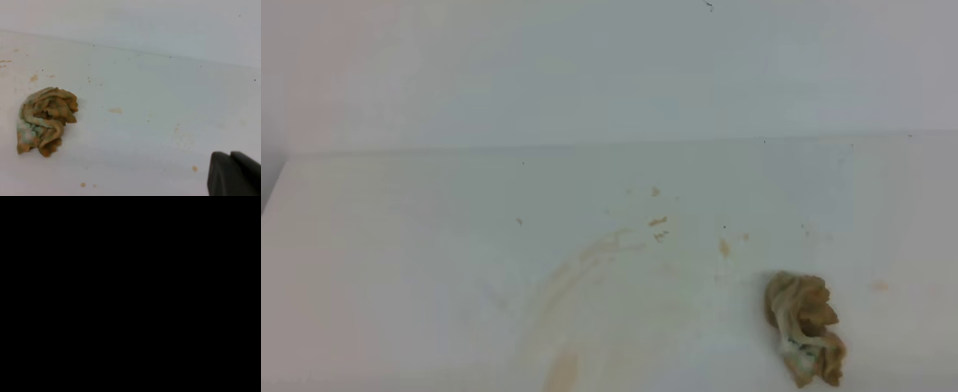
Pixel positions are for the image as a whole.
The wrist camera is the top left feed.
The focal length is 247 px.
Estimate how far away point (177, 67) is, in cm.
55.5
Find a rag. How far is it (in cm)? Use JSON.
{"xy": [44, 121], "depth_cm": 32.5}
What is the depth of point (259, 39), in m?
0.557
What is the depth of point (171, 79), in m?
0.513
